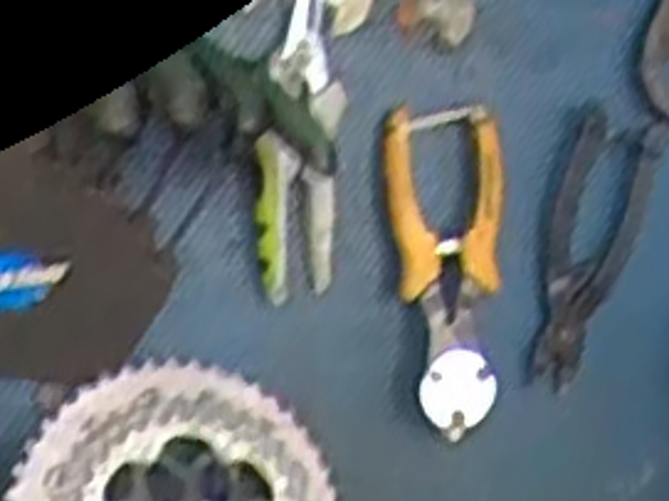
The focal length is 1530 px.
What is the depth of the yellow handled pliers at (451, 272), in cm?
79.7
